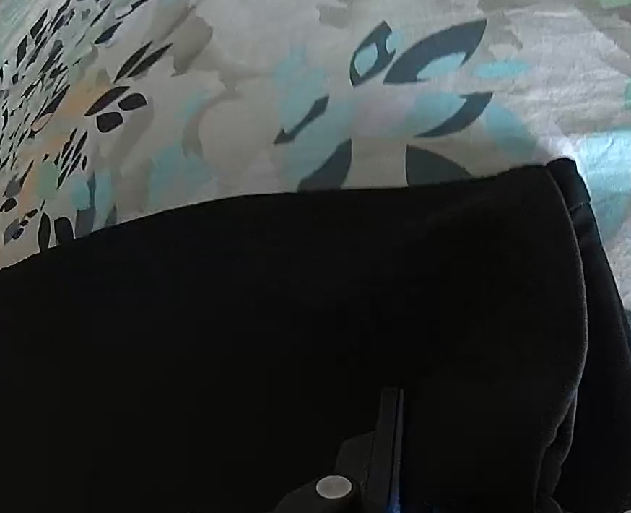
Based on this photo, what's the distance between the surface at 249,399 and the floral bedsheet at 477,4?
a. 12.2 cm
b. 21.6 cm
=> b
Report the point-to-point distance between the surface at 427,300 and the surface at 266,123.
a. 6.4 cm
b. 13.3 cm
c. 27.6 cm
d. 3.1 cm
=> b
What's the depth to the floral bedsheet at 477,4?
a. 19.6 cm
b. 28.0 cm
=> a
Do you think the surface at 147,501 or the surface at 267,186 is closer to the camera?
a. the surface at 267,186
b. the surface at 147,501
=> b
